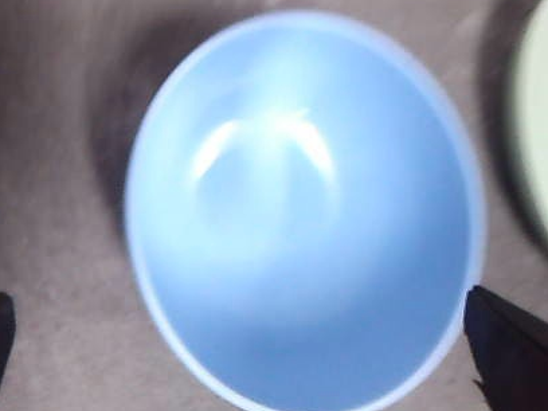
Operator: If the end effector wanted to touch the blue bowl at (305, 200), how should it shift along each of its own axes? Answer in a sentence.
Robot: Measured from the fingertips in gripper coordinates, the blue bowl at (305, 200) lies 2.6 cm to the right, 3.8 cm down and 13.6 cm forward.
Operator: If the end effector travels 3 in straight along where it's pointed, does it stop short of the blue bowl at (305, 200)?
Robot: yes
